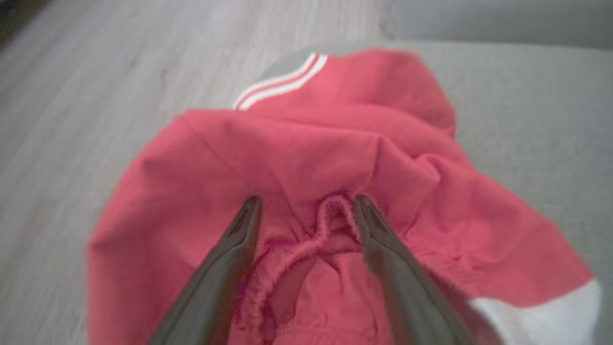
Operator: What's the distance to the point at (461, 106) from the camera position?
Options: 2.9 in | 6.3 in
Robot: 6.3 in
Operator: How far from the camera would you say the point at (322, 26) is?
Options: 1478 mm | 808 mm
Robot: 808 mm
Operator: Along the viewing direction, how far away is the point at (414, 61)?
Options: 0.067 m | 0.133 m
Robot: 0.133 m
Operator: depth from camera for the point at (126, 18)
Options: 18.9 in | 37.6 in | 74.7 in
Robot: 37.6 in
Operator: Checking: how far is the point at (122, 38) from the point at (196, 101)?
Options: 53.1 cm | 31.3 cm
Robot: 53.1 cm
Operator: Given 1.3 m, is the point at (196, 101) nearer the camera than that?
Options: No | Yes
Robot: Yes
